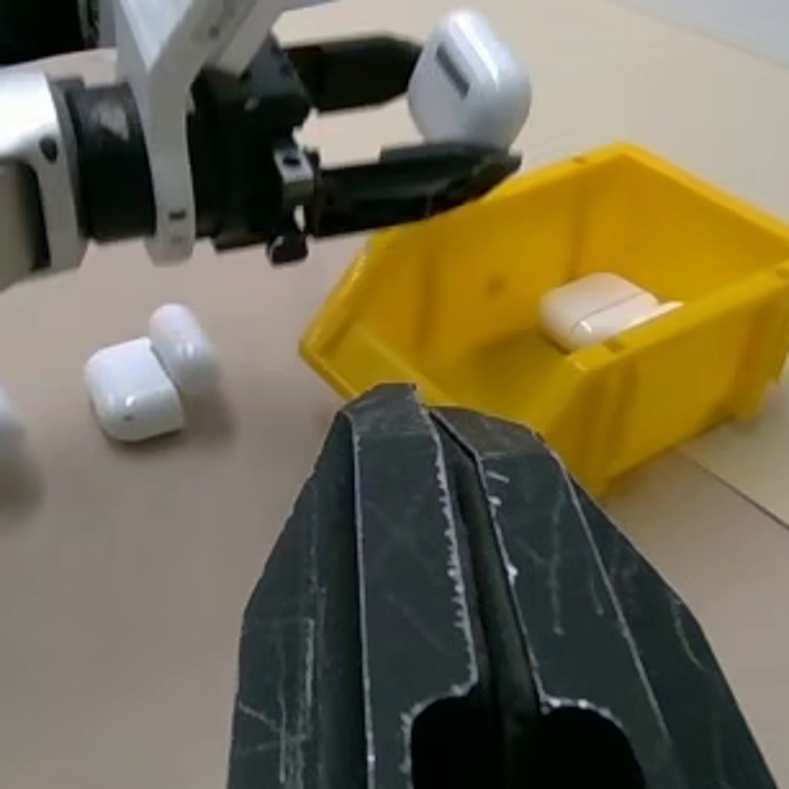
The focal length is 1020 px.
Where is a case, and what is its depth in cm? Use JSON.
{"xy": [471, 75], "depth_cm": 32.5}
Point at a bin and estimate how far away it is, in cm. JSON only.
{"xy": [451, 307], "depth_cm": 41.3}
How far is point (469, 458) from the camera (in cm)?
7.8
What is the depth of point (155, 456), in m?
0.392
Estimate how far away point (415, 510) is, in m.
0.070
